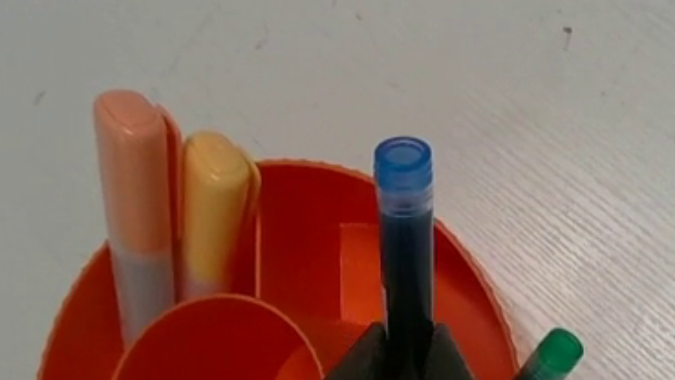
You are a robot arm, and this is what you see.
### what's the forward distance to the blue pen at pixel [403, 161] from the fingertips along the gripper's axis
Looks like 0.3 in.

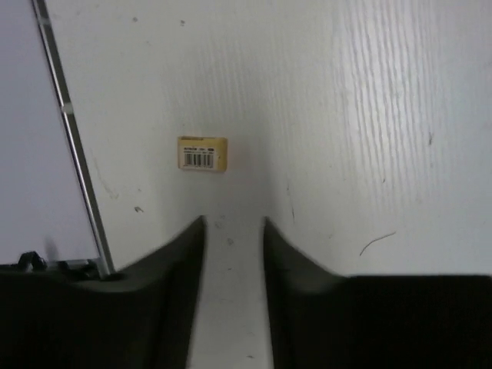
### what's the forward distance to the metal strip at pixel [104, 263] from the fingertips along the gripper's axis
Looks like 1.2 in.

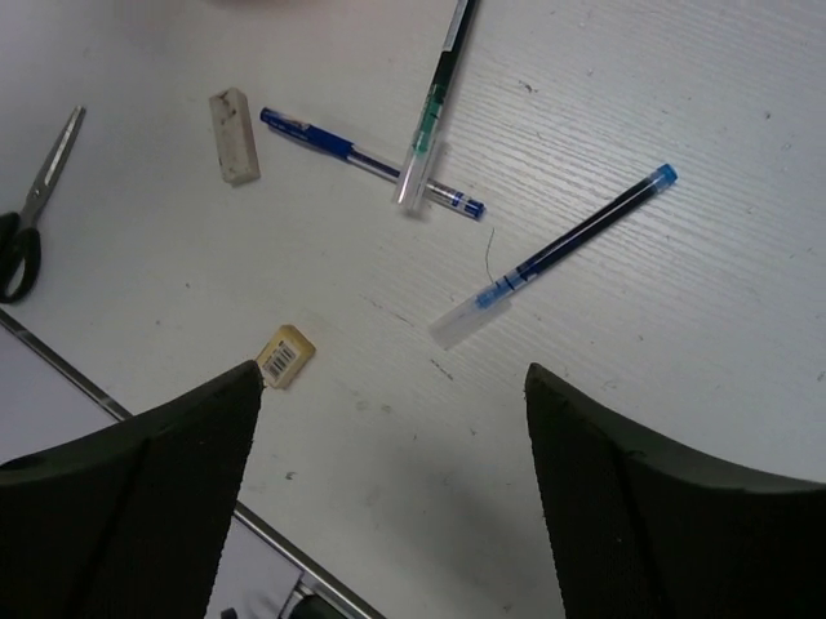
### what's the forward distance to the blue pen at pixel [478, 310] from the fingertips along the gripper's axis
Looks like 3.6 in.

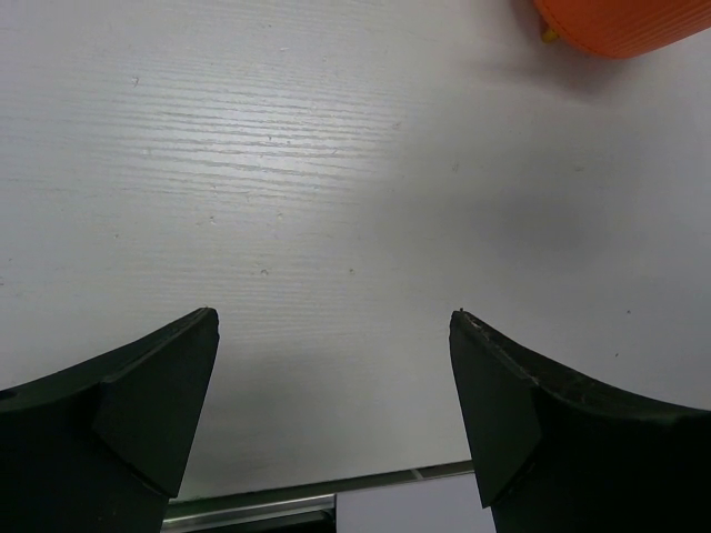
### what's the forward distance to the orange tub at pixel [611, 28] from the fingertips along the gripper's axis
Looks like 8.0 in.

